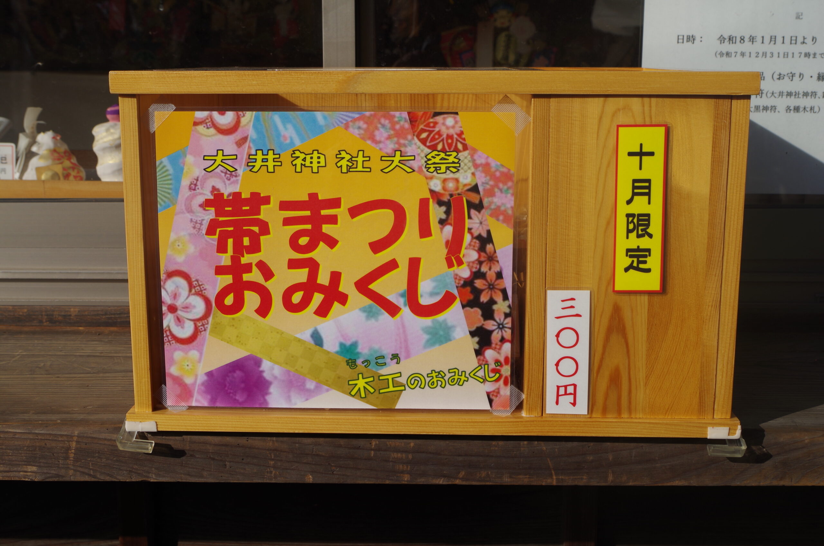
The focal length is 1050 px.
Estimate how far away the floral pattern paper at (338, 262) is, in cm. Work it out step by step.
Edge pixels: (160, 262), (512, 262)
True size ≈ 24.8 cm
Size in pixels = 512 − 160 = 352 px
Distance = focal length × true size ÷ size in pixels = 1050 × 24.8 ÷ 352 = 74.0 cm
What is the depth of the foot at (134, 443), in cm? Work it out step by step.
Edge pixels: (120, 430), (150, 453)
True size ≈ 2.8 cm
Size in pixels = √((150 − 120)² + (453 − 430)²) = 38 px
Distance = focal length × true size ÷ size in pixels = 1050 × 2.8 ÷ 38 = 77.4 cm
